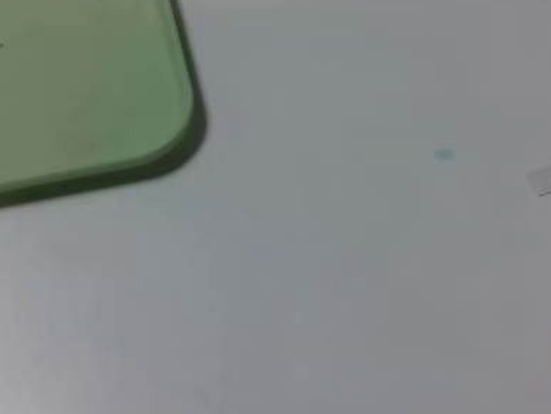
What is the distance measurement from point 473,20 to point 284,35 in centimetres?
9.5

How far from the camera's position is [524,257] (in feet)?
1.228

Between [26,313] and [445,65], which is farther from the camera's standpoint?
[445,65]

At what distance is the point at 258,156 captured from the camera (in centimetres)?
38.9

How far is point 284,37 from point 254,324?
14.7 cm

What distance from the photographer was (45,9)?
41.0cm

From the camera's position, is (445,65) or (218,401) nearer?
(218,401)

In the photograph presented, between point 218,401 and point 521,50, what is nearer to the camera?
point 218,401

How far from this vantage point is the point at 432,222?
1.242ft

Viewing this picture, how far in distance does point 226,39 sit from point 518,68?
0.142m

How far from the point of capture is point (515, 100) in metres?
0.411

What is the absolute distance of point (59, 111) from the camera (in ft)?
1.263

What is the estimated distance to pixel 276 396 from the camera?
0.340 metres

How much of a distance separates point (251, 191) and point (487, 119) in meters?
0.117

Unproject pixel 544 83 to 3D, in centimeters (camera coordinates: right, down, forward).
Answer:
(12.9, -5.9, 41.7)

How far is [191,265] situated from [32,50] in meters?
0.128

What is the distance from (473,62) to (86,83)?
0.184 metres

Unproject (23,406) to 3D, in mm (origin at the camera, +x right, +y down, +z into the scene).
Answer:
(-94, 74, 332)

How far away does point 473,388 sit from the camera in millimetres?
347

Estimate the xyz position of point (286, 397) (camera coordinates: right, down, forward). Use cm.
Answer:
(0.4, 7.3, 34.0)

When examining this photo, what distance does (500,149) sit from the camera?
15.65 inches
